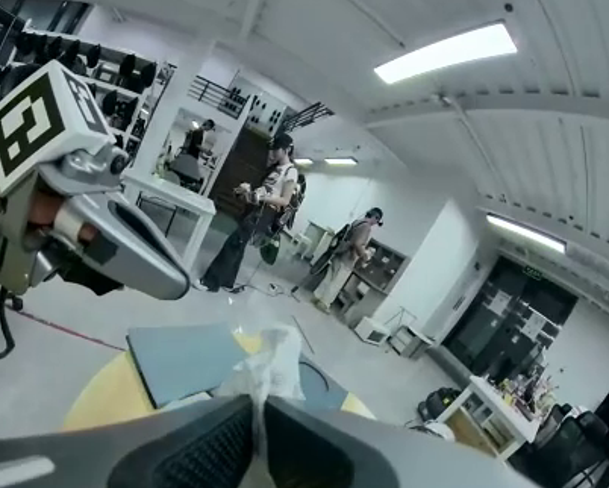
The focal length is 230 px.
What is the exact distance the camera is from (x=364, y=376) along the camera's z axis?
84.26 inches

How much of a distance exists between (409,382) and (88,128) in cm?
342.4

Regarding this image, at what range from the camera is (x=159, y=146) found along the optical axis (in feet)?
8.37

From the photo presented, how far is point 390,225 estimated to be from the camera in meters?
3.80

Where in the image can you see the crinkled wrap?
[271,353]

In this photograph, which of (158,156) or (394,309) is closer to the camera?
(158,156)

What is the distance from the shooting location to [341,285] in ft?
11.15

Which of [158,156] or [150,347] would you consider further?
[158,156]

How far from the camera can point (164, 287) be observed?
0.484ft

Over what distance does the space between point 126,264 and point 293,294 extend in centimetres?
323.7

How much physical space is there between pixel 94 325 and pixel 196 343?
1198mm

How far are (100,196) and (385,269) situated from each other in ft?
12.11

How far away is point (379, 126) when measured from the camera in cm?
336.1

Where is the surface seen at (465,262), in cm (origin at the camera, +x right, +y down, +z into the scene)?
(297.1, 24.9, 390.1)

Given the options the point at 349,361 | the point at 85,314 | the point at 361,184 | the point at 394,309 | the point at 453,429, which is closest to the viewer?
the point at 85,314

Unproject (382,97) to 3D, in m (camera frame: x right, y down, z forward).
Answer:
(1.050, -1.909, 2.818)

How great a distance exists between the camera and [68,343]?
28.30 inches

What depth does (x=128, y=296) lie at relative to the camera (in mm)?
1330
